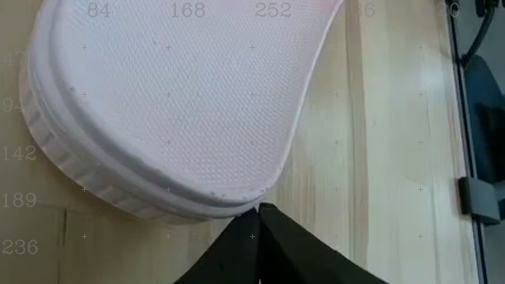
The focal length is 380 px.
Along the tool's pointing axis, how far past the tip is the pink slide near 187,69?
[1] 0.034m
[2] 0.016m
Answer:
2
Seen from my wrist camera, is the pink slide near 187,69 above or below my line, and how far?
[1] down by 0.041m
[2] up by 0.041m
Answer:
2
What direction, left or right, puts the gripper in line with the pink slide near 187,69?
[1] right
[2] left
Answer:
2
